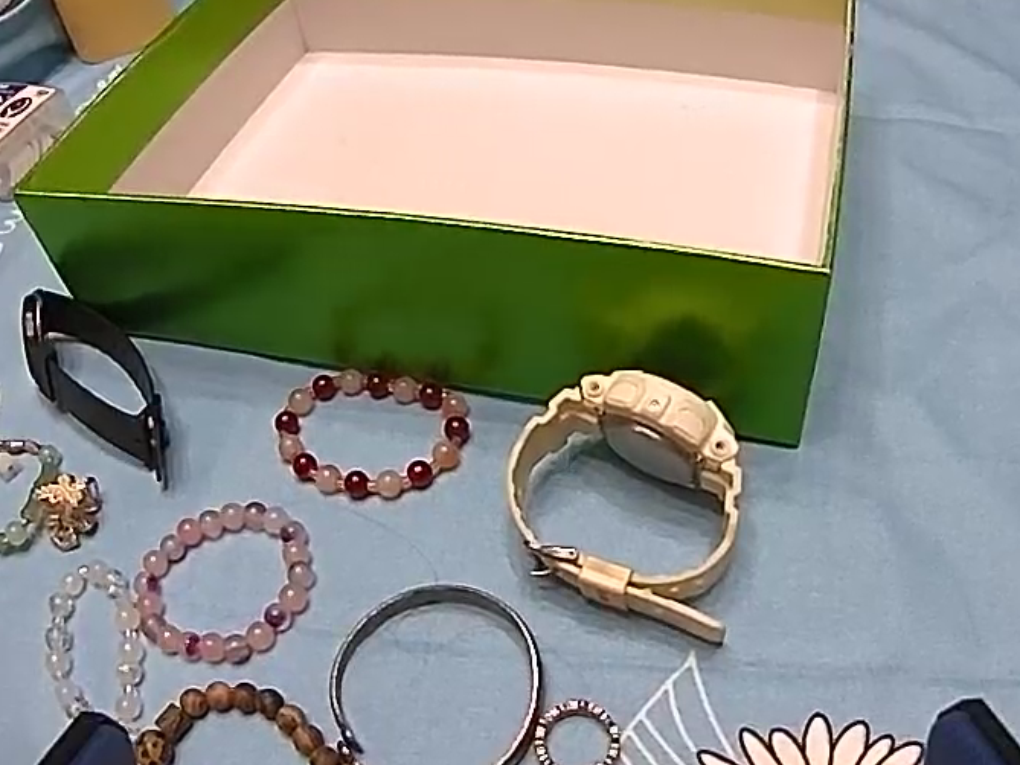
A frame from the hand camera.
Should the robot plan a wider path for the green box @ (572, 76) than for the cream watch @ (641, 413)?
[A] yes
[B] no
[A] yes
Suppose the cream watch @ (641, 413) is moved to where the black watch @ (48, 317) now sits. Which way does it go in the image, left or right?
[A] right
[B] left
[B] left
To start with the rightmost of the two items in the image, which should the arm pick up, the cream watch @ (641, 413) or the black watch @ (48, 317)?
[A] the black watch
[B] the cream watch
[B] the cream watch
